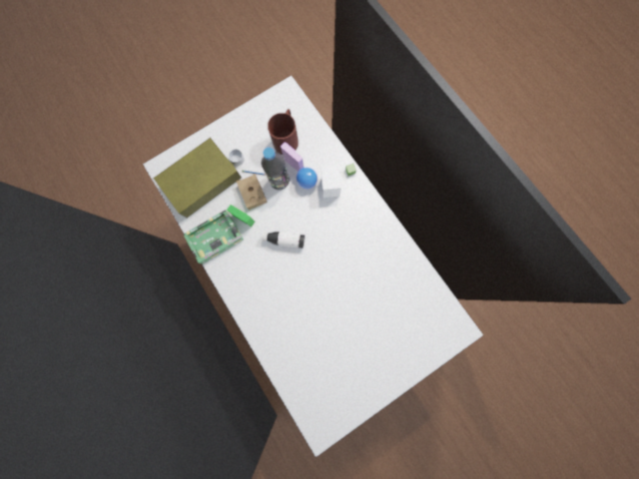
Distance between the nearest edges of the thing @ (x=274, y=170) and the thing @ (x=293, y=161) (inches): 1
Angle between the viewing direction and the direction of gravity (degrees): 11
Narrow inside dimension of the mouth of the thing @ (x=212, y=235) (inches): 3
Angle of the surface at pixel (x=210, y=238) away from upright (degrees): 90
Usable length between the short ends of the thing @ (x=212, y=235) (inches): 5
